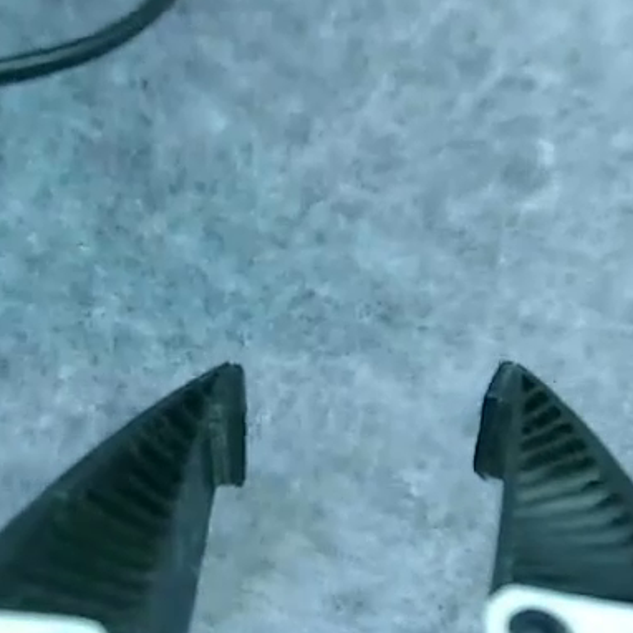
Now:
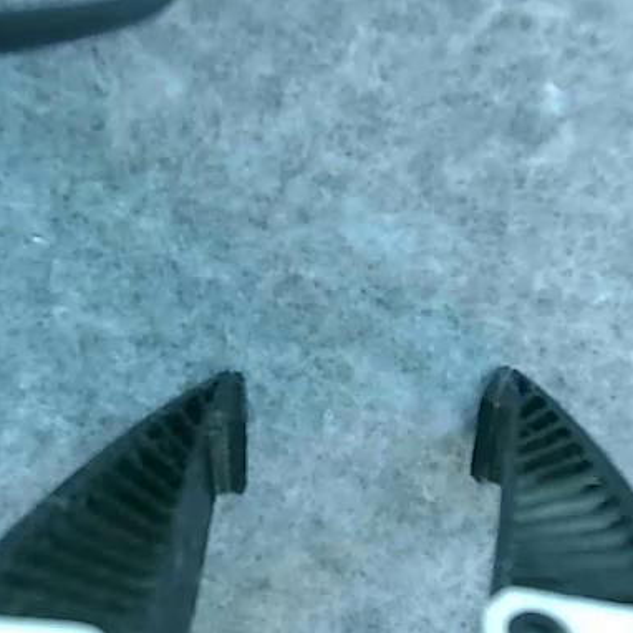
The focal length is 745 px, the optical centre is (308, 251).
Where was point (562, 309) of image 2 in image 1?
[544, 332]
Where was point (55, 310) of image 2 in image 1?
[95, 311]
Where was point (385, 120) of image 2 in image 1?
[398, 159]
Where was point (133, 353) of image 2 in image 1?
[161, 352]
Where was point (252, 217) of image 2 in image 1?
[275, 237]
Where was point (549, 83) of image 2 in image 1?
[543, 138]
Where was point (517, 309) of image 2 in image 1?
[504, 330]
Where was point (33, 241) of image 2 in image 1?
[79, 249]
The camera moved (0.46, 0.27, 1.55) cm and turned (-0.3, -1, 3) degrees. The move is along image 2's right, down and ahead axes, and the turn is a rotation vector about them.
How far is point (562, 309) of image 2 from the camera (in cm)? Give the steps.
Match in image 1: (544, 332)
Lens distortion: small
Corrected for the turn = (544, 332) rotated by (0.3, 1, -3) degrees = (562, 316)
Disparity in y = 316 - 309 = 7 px, too small to triangulate
Depth ≈ 11.6 cm
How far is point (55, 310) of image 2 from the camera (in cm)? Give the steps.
Match in image 1: (95, 311)
Lens distortion: small
Corrected for the turn = (95, 311) rotated by (0.3, 1, -3) degrees = (112, 317)
Disparity in x = 112 - 55 = 57 px
Pixels from centre = 112 - 308 = -196 px
Depth = (focal length × move right - pixels from centre × move ahead) / disparity = (745 × 0.46 - (-196) × 1.55) / 57 = (342.7 - (-303.8)) / 57 = 646.5 / 57 = 11.3 cm
